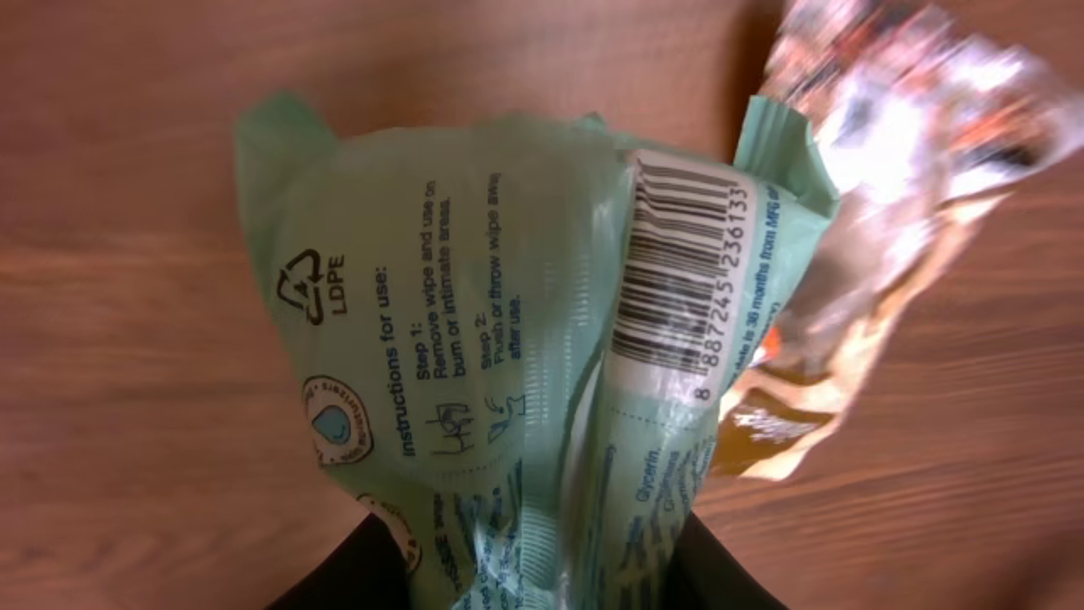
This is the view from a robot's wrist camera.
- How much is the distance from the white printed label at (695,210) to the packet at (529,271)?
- 0.020 meters
